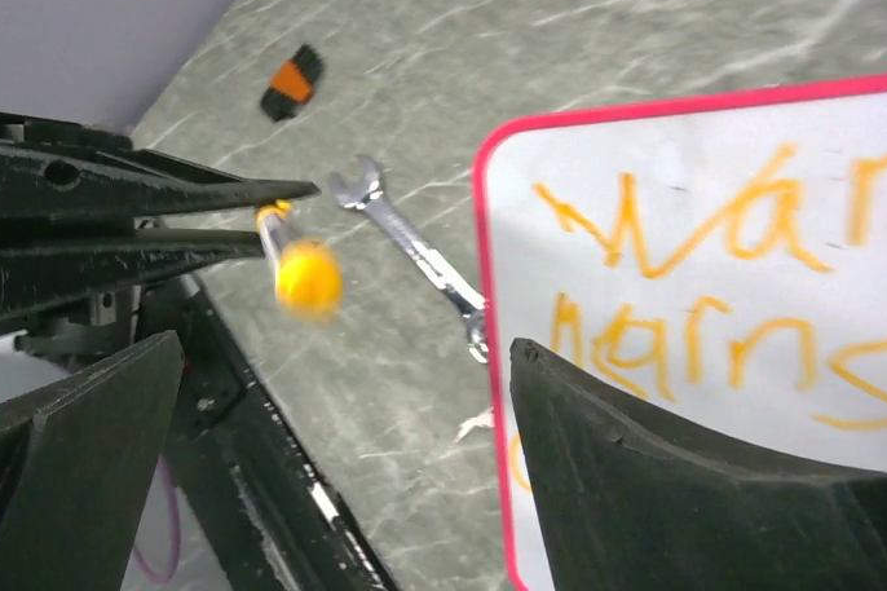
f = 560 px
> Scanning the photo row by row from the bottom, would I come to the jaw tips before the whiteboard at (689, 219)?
Yes.
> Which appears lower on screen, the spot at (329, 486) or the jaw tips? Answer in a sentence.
In the picture, the spot at (329, 486) appears lower than the jaw tips.
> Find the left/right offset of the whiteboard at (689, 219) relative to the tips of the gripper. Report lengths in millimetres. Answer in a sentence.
The off-center distance of the whiteboard at (689, 219) from the gripper centerline is 137 millimetres right.
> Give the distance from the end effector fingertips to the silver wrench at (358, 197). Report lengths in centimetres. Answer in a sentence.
The straight-line distance between the gripper tips and the silver wrench at (358, 197) is 34.0 centimetres.
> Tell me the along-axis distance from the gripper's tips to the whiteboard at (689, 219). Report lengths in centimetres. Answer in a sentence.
The approach-axis offset between the TCP and the whiteboard at (689, 219) is 8.1 centimetres.
